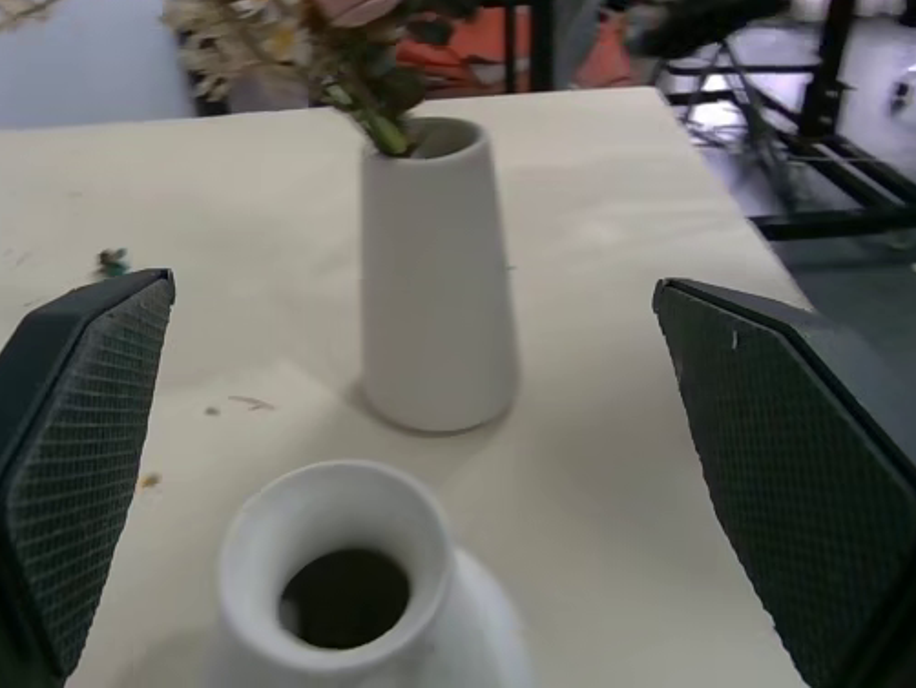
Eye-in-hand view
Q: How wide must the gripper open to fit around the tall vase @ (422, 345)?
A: Around 68 millimeters
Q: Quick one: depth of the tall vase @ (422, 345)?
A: Around 342 millimeters
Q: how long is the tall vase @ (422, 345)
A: Around 152 millimeters
